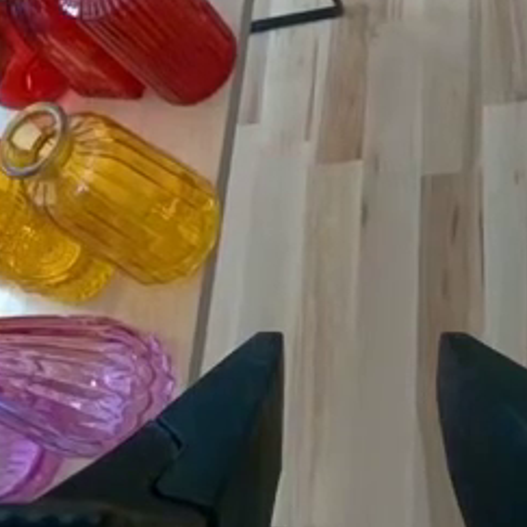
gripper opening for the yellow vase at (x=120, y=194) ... 0.053 m
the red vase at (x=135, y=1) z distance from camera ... 0.342 m
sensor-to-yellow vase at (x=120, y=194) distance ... 0.311 m
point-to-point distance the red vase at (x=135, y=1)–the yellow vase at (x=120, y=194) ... 0.101 m
